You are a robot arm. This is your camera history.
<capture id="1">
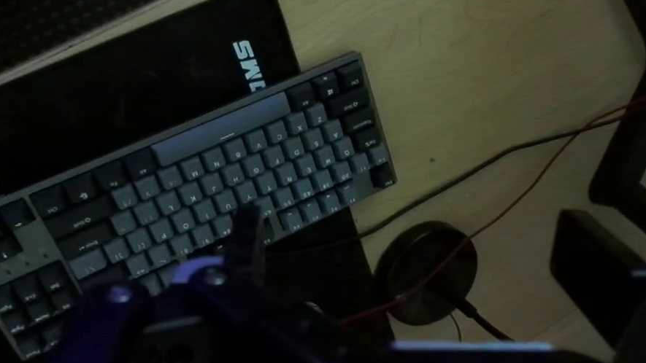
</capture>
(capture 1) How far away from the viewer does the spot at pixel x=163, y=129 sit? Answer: 44.2 cm
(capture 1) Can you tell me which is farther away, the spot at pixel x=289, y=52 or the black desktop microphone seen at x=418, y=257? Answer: the black desktop microphone seen at x=418, y=257
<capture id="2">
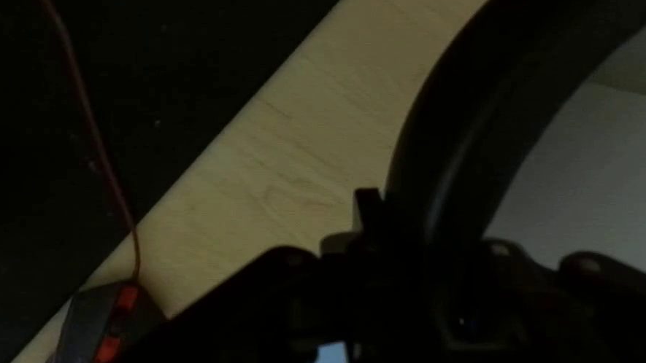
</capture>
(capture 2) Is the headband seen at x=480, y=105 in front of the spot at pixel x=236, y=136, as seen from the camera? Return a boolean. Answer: true
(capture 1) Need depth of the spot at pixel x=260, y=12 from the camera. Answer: 43.9 cm
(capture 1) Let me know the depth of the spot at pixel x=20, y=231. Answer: 40.4 cm
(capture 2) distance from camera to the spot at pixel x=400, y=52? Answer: 37.8 cm
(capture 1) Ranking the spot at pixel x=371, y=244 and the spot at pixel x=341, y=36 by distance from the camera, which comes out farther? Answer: the spot at pixel x=371, y=244
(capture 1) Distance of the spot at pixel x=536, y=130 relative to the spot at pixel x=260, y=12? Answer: 34.4 cm
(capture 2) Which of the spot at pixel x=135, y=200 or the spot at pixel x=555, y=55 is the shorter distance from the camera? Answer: the spot at pixel x=555, y=55
